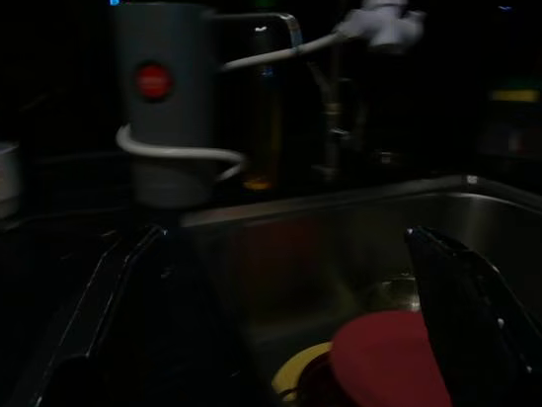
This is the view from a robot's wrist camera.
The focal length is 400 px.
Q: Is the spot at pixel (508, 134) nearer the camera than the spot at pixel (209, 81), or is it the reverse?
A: the spot at pixel (209, 81)
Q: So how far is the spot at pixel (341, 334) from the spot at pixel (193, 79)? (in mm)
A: 353 millimeters
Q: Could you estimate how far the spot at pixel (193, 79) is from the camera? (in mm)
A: 461 millimeters
